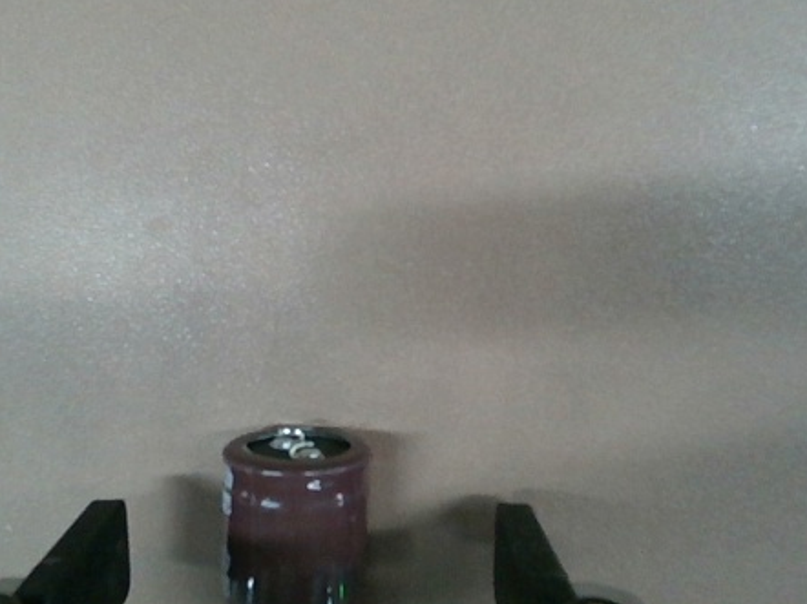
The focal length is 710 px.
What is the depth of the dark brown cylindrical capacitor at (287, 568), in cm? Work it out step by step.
Physical span ≈ 2.7 cm
Endpoints: (225, 568), (362, 568)
Span in pixels = 362 - 225 = 137 px
Depth = focal length * physical span / span in pixels = 710 * 2.7 / 137 = 14.0 cm
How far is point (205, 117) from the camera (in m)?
0.159
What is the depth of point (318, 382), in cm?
15.9
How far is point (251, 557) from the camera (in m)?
0.134
